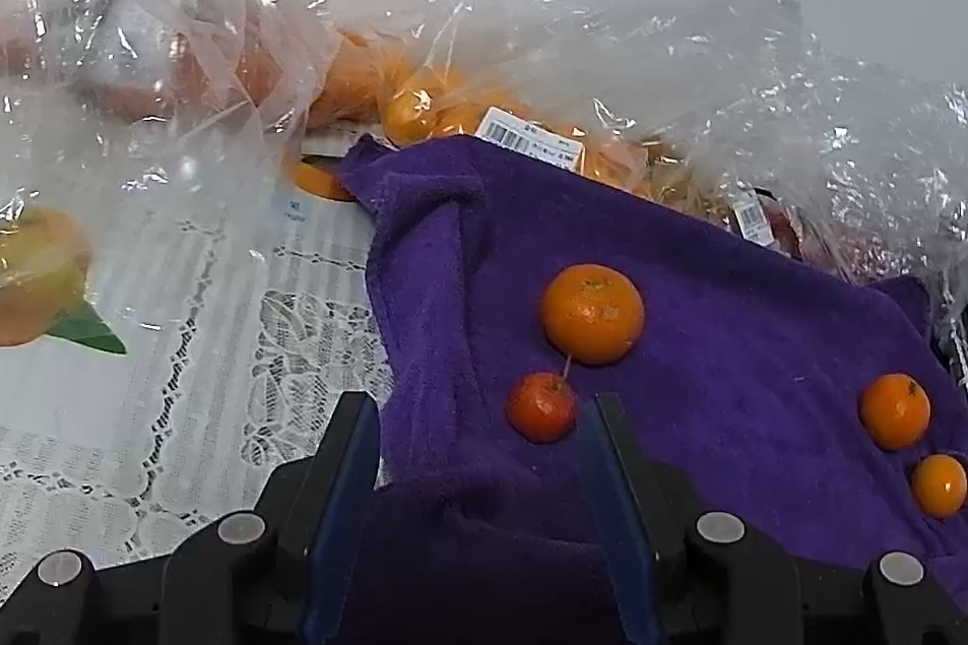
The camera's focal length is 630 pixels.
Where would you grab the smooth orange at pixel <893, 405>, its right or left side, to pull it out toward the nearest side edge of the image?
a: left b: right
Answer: b
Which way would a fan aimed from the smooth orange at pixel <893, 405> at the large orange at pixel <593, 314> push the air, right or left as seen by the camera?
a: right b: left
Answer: b
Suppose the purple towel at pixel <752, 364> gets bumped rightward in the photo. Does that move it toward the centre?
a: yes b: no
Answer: b
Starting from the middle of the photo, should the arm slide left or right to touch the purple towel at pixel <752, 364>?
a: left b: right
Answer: b
